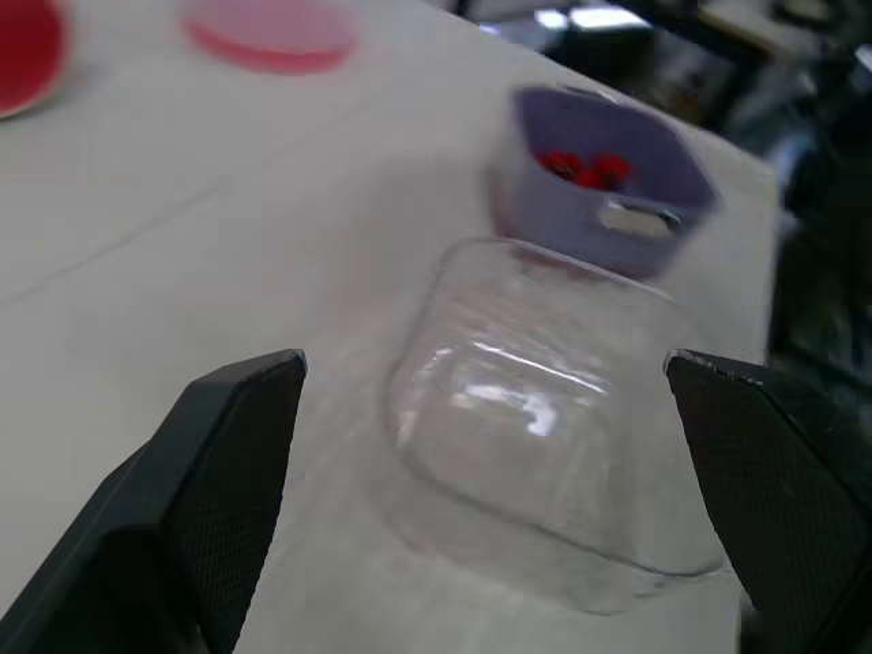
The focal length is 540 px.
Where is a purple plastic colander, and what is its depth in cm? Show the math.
Location: (555, 214)
Edge pixels: (516, 152), (704, 217)
Size in the image = √((704 - 516)² + (217 - 152)²) = 199 px
Real size ≈ 13.6 cm
Distance = focal length · real size / size in the image = 540 · 13.6 / 199 = 36.9 cm
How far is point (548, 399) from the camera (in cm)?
31.0
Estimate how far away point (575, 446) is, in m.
0.293
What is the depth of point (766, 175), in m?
0.607
